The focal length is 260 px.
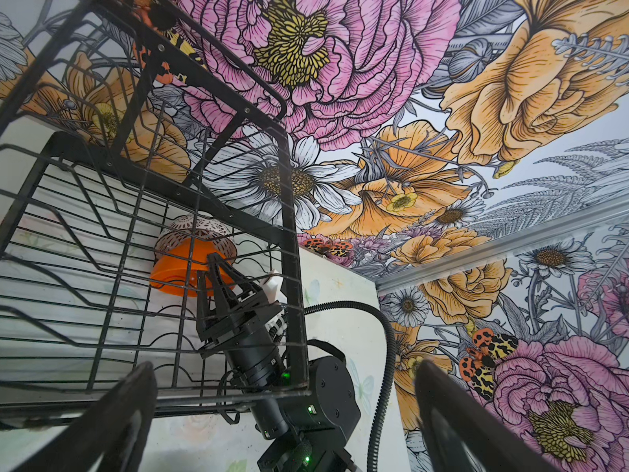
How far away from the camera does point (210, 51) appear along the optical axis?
1.001 ft

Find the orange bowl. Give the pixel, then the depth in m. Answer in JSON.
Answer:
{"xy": [172, 274], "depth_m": 0.337}

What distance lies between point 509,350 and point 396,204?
1.454 feet

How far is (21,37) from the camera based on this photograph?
26.6 centimetres

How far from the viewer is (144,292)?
337 millimetres

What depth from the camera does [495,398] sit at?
68.7 centimetres

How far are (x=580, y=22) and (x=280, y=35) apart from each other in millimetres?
353

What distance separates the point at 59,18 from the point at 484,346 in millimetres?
982

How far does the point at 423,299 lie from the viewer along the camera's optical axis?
86.3cm

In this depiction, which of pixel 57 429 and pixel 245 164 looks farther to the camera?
pixel 245 164

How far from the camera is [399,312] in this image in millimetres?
900

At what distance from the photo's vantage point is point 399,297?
0.92 m

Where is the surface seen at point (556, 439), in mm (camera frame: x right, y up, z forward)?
(486, -384, 609)

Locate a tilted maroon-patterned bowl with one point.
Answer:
(197, 228)

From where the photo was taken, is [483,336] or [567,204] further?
[483,336]

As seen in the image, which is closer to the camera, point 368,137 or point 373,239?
point 368,137

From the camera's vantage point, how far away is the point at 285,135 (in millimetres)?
314

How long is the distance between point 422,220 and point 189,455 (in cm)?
60.2

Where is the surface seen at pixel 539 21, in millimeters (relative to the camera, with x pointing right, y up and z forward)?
(260, 235, 332)
